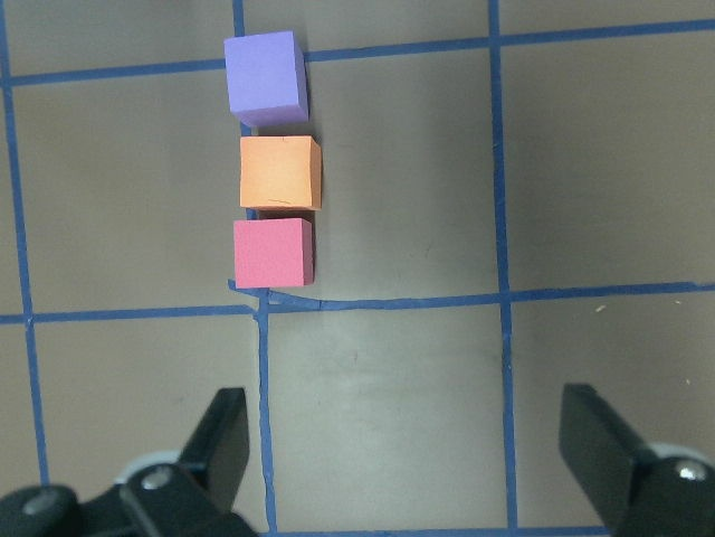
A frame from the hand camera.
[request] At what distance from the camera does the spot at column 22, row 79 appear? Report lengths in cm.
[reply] It's roughly 50.0 cm from the lens.
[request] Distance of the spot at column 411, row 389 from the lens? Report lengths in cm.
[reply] Around 48.8 cm.
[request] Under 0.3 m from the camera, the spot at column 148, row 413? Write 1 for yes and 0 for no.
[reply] 0
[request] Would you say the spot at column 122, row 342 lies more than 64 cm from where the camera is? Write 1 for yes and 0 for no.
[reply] 0
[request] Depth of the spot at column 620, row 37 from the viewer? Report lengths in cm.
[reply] 46.9 cm, roughly.
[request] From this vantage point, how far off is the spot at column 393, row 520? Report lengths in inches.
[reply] About 19.3 in.
